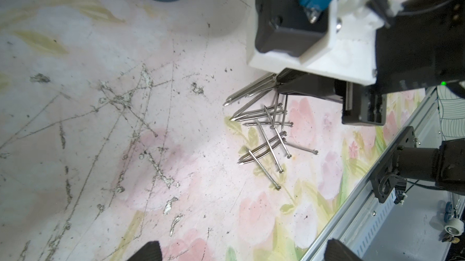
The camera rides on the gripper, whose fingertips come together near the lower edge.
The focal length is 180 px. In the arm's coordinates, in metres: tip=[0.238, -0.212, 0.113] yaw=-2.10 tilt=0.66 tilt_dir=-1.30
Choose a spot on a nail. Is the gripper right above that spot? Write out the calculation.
Nail: at (278, 187)
Going straight down, the gripper lands at: (197, 201)
Error right in the picture ≈ 0.107 m
Error up in the picture ≈ 0.003 m
Picture right, in the arm's axes = (cos(yaw), sin(yaw)) = (cos(-2.10), sin(-2.10)) = (-0.505, -0.863)
Picture up, in the arm's axes = (-sin(yaw), cos(yaw)) = (0.863, -0.505)
Move = error right × picture right + error up × picture up = 0.107 × (-0.505, -0.863) + 0.003 × (0.863, -0.505) = (-0.051, -0.094) m
Goal = tip + move = (0.238, -0.212) + (-0.051, -0.094) = (0.187, -0.306) m
Distance to move = √((-0.051)² + (-0.094)²) = 0.107 m
Lined up (within 0.02 m)? 0.107 ≥ 0.02, so no
